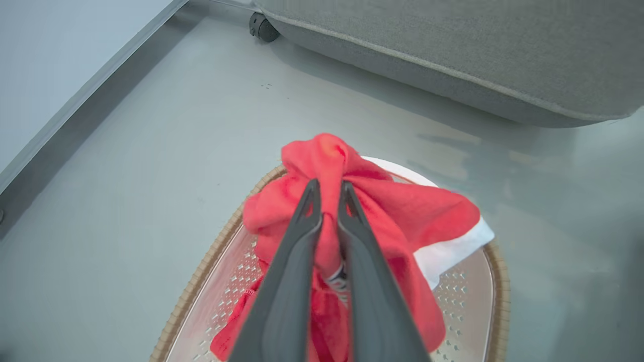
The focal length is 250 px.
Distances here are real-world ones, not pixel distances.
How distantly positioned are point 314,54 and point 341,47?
0.14 metres

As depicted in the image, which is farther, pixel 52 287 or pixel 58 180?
pixel 58 180

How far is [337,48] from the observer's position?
393 millimetres

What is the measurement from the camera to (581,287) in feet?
1.03

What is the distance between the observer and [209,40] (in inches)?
21.55

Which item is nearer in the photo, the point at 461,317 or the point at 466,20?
the point at 461,317

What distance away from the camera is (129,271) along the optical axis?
0.37 metres

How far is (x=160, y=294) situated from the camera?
0.35 meters

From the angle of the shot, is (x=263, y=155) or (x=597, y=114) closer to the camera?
(x=597, y=114)

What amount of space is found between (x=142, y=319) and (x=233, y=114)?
35.6 cm

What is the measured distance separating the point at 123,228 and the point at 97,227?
5.0cm

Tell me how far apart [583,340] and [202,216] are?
1.831 ft

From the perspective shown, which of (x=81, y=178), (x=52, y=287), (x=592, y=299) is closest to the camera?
(x=592, y=299)

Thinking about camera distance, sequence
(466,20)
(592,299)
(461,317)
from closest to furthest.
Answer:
(461,317) < (466,20) < (592,299)

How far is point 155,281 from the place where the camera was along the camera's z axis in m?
0.36

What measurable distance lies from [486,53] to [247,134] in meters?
0.37

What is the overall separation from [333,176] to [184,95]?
508 millimetres

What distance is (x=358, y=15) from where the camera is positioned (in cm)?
31.6

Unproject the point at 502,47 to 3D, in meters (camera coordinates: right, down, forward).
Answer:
(0.195, -0.137, 0.259)

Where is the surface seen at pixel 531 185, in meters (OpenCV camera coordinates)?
(0.324, 0.018, 0.372)

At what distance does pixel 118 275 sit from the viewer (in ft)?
1.20

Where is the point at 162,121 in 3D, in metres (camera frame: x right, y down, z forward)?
(-0.312, -0.102, 0.471)

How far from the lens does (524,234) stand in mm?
347
